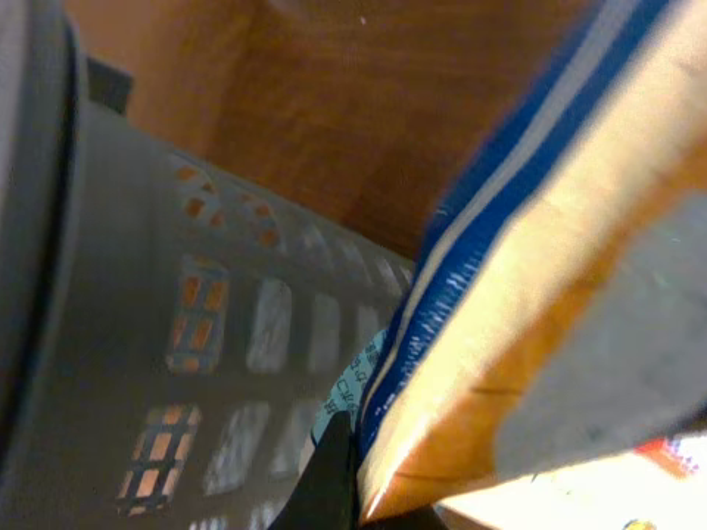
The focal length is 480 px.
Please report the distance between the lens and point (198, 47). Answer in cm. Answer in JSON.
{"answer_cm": 62.9}

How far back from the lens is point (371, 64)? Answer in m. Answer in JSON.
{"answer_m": 0.441}

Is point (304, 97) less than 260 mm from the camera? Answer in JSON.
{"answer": false}

